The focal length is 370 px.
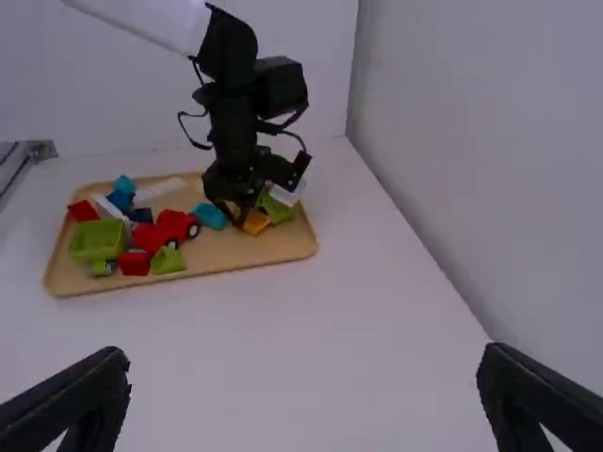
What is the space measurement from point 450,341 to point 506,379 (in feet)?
1.333

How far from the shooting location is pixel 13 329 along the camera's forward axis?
1.432 feet

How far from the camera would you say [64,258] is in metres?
0.529

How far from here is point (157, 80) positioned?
0.717m

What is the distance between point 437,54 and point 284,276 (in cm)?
39.4

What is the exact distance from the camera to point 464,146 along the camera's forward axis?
50.3cm

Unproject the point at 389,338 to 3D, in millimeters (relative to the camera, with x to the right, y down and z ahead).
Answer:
(106, 132, 449)

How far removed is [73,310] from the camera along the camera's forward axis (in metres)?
0.462

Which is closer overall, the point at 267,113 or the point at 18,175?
the point at 267,113

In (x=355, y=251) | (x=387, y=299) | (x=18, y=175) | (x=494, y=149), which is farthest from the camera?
(x=18, y=175)

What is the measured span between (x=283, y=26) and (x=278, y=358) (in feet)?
2.006

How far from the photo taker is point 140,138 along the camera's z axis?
0.780m

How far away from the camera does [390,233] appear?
60.9 cm

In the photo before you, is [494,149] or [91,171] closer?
[494,149]

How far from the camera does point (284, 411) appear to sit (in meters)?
0.375

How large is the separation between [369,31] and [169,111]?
0.441 m

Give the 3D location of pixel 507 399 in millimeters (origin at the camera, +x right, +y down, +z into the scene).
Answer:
(46, 38, 82)

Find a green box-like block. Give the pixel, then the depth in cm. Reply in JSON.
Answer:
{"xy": [95, 240], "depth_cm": 51.8}
